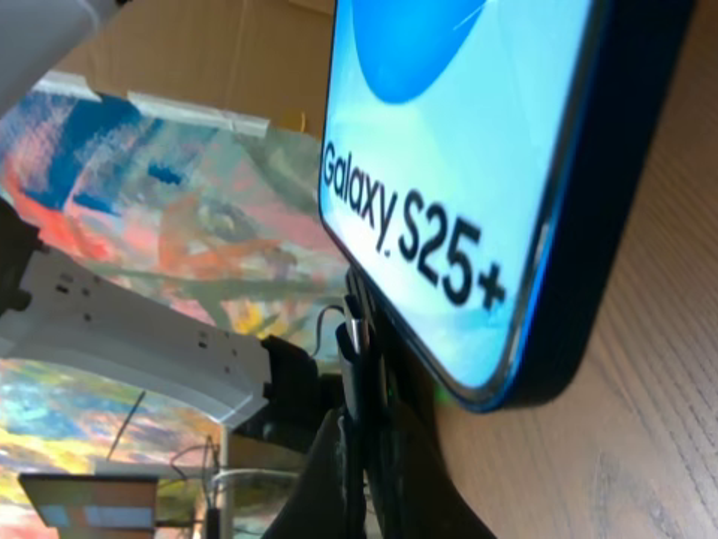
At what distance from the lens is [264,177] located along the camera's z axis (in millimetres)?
967

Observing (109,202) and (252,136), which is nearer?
(252,136)

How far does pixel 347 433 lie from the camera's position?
8.3 cm

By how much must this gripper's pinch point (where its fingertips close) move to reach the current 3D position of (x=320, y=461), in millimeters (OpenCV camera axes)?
(-5, -6, -24)

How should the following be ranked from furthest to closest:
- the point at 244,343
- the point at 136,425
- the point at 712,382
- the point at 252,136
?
the point at 136,425, the point at 252,136, the point at 244,343, the point at 712,382

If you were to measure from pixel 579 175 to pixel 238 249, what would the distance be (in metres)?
1.10

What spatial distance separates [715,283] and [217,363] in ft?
1.07

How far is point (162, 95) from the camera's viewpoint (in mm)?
801

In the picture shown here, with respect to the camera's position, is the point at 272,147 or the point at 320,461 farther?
the point at 272,147

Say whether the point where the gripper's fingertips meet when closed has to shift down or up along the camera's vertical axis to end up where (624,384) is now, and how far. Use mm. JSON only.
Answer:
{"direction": "down", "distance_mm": 29}

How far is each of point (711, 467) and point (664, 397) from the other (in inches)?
1.41

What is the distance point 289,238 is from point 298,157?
21.7 centimetres

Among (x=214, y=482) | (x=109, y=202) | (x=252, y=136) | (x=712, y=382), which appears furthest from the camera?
(x=214, y=482)

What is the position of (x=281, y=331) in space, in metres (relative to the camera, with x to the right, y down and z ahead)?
(-0.212, 0.171, 1.340)

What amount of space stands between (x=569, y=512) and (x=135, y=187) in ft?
3.01

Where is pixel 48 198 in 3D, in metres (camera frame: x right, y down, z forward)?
(-0.611, -0.140, 0.944)

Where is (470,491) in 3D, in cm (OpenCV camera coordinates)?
(8.9, 17.6, 38.6)

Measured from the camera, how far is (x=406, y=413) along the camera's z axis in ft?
0.28

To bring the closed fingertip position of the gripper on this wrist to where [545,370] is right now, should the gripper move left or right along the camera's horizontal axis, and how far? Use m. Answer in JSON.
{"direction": "right", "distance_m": 0.017}

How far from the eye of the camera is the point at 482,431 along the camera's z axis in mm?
379

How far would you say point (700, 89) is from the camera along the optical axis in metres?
0.24

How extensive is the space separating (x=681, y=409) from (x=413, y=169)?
9.72 inches

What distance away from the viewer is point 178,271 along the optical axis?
3.708ft

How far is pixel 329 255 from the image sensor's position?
3.779ft

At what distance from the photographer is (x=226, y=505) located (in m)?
1.49

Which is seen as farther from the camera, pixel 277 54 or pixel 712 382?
pixel 277 54

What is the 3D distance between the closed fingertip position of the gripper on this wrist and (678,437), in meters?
0.22
